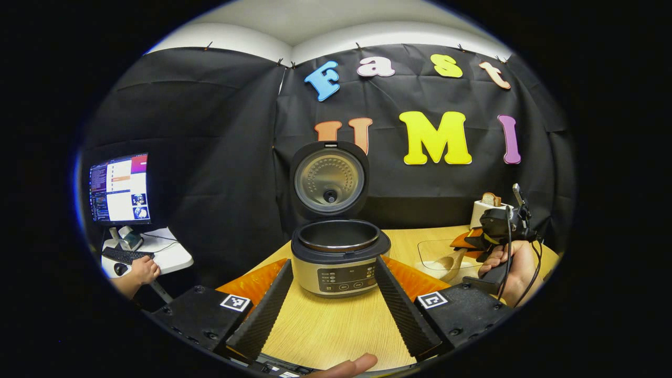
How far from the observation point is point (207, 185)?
67.8cm

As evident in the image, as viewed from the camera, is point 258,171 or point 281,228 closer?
point 258,171

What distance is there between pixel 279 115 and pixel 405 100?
2.442 ft

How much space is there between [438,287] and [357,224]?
36.2cm

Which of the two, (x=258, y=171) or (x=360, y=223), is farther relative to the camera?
(x=258, y=171)

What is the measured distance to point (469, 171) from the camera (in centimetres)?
55.5

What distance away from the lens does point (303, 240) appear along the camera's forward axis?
0.323m

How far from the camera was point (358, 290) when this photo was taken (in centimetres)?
27.2

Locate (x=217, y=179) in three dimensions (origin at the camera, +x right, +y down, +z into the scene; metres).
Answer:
(-0.622, -0.067, 0.714)

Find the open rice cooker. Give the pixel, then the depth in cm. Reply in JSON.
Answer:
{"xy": [338, 252], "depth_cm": 28.1}

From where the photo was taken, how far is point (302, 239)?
12.89 inches

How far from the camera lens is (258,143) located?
861 mm

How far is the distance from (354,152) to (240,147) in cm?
70.5

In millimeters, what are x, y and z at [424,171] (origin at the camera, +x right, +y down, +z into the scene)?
(392, -93, 655)

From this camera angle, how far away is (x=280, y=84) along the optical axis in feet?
2.995

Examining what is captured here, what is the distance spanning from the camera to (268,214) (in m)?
0.911

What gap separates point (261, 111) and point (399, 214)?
1025 mm

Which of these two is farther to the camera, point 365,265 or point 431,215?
point 431,215
